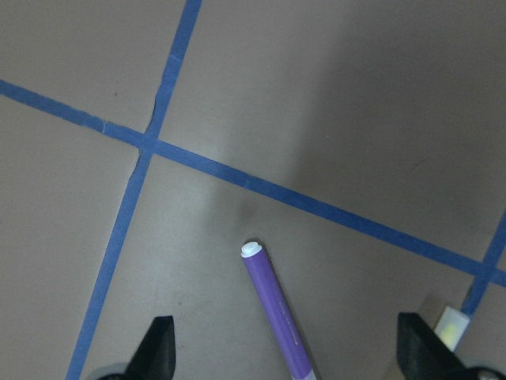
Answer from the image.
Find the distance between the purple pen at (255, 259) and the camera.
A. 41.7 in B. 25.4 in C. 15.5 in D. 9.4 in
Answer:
D.
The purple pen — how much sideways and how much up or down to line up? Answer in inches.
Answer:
Left 0.5 in, up 0.2 in.
